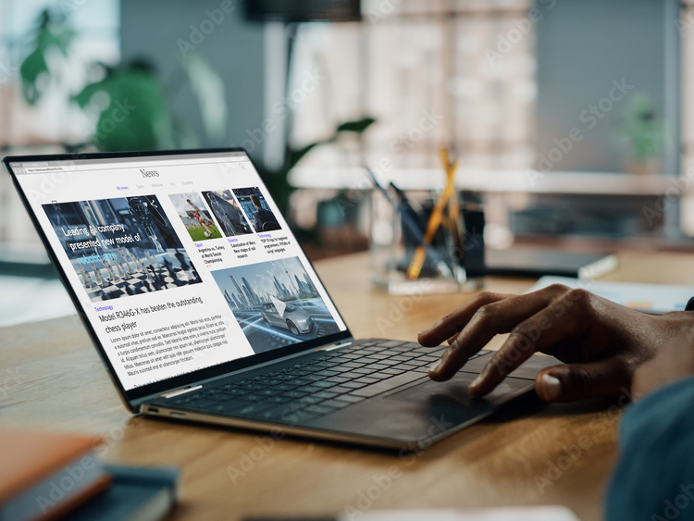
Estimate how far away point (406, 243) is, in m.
1.32
